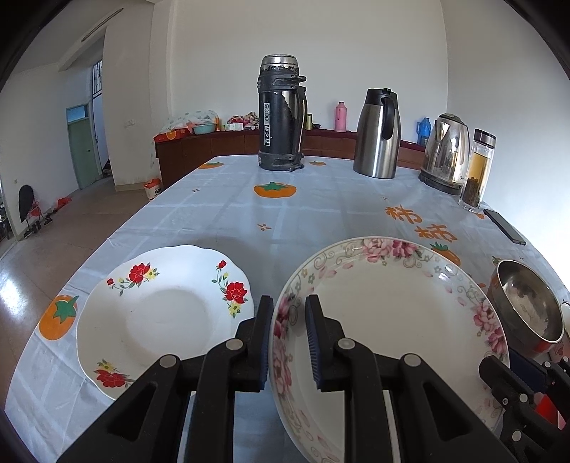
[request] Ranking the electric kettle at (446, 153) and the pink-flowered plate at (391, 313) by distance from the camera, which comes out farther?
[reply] electric kettle
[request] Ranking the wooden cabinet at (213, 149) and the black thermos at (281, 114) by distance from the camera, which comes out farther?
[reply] wooden cabinet
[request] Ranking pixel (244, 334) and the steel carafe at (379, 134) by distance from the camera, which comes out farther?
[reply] steel carafe at (379, 134)
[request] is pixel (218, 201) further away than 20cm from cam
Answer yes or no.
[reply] Yes
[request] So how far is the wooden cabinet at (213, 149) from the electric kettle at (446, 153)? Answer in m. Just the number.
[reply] 2.235
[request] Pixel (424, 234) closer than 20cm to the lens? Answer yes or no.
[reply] No
